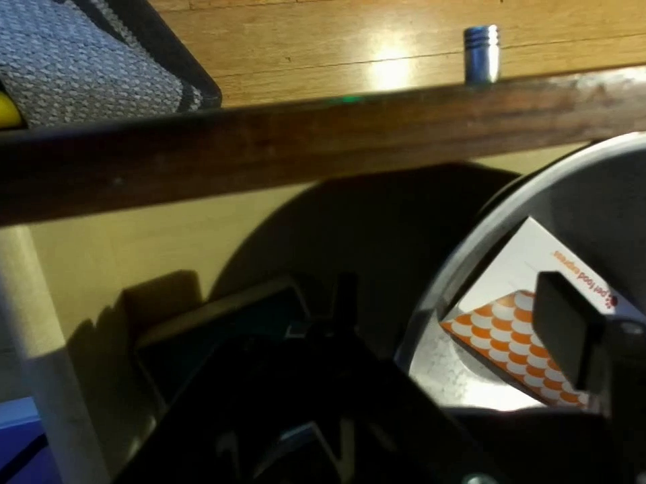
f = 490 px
the white card at pixel (509, 330) observed depth: 231 mm
estimated 3D distance, the surface at (310, 204) to the white card at pixel (509, 330): 113 mm
the surface at (310, 204) depth estimate: 213 mm
nearer of the surface at (83, 453) and the surface at (511, 429): the surface at (511, 429)
lens-to-surface at (235, 137) distance: 93 mm
the surface at (448, 102) vs the surface at (44, 275) nearer: the surface at (448, 102)
